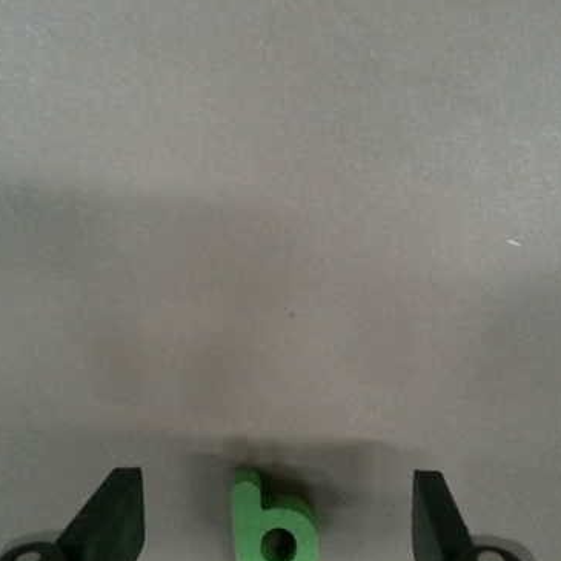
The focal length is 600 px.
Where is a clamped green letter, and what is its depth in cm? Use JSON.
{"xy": [275, 537], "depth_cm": 17.4}
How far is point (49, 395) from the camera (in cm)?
16.6
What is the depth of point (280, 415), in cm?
16.9
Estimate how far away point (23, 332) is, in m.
0.163
